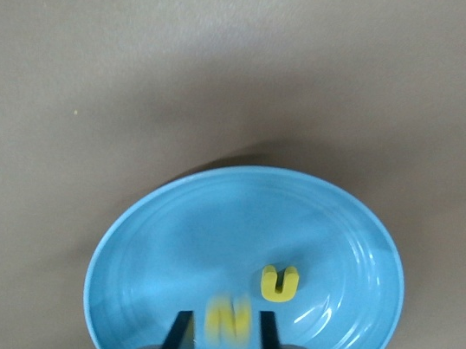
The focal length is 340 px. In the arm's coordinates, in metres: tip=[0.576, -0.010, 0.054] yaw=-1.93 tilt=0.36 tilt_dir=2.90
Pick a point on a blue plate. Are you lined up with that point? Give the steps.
Blue plate: pixel (197, 242)
Where the gripper would land: (226, 264)
Gap right in the picture ≈ -0.017 m
Gap up in the picture ≈ 0.017 m
Picture right, in the arm's axes = (cos(yaw), sin(yaw)) = (cos(-1.93), sin(-1.93)) = (-0.352, -0.936)
Picture up, in the arm's axes = (-sin(yaw), cos(yaw)) = (0.936, -0.352)
Move = gap right * picture right + gap up * picture up = -0.017 * (-0.352, -0.936) + 0.017 * (0.936, -0.352) = (0.022, 0.010) m
New position = tip + move = (0.576, -0.010) + (0.022, 0.010) = (0.598, 0.000) m
Length of the move = sqrt(0.022^2 + 0.010^2) = 0.024 m
Lined up (within 0.02 m)? 0.024 >= 0.02, so no
